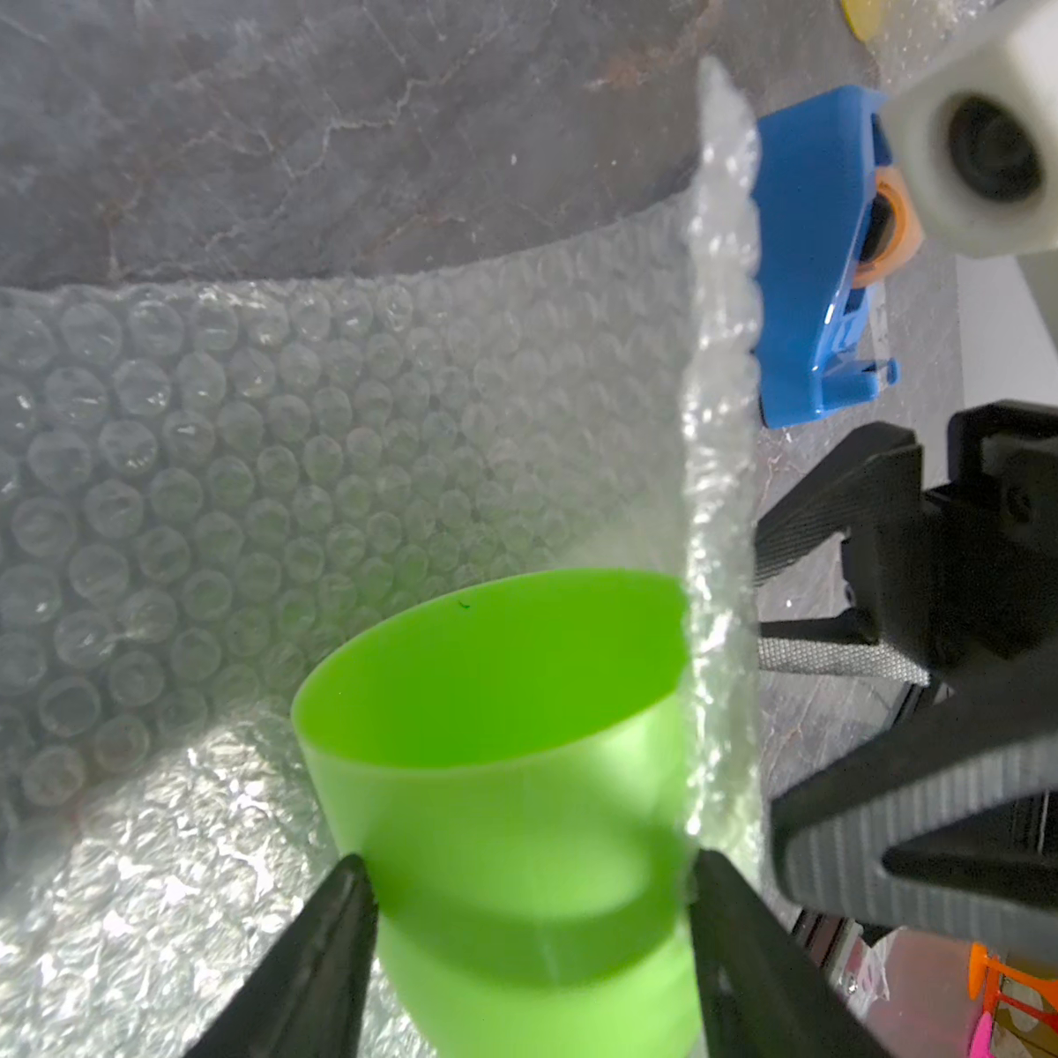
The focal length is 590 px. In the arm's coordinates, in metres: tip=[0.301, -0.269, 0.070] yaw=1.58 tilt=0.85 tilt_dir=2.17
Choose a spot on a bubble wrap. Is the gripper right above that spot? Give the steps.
Bubble wrap: pixel (48, 519)
Going straight down, the gripper lands at: (528, 869)
Offset right in the picture ≈ -0.054 m
Offset up in the picture ≈ 0.053 m
Picture right, in the arm's axes = (cos(yaw), sin(yaw)) = (cos(1.58), sin(1.58)) = (-0.009, 1.000)
Picture up, in the arm's axes = (-sin(yaw), cos(yaw)) = (-1.000, -0.009)
Move = offset right × picture right + offset up × picture up = -0.054 × (-0.009, 1.000) + 0.053 × (-1.000, -0.009) = (-0.053, -0.054) m
Goal = tip + move = (0.301, -0.269) + (-0.053, -0.054) = (0.248, -0.323) m
Distance to move = √((-0.053)² + (-0.054)²) = 0.076 m
Lined up (within 0.02 m)? 0.076 ≥ 0.02, so no
